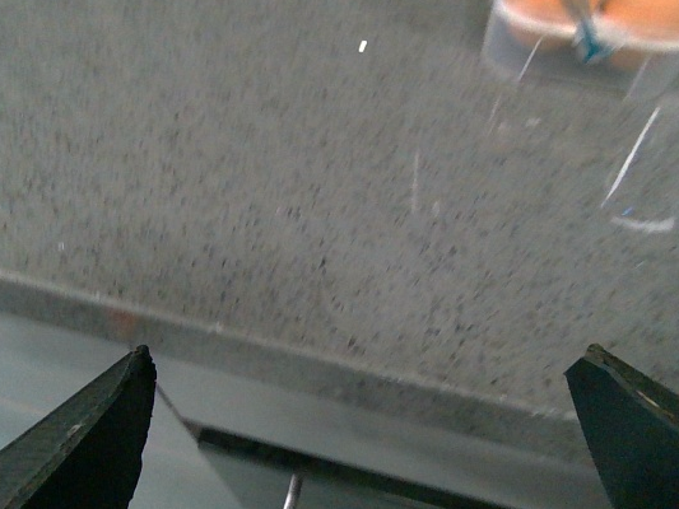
Question: Determine if the end effector, advanced 300 millimetres along its pointing direction, would still be short of the box at (598,20).
Answer: no

Question: In the wrist-mounted camera's frame, is an up or a down shift needed to point at the box at (598,20)?
Answer: up

Question: For the box at (598,20), what's the left/right correction for the gripper?
Answer: 123 millimetres right

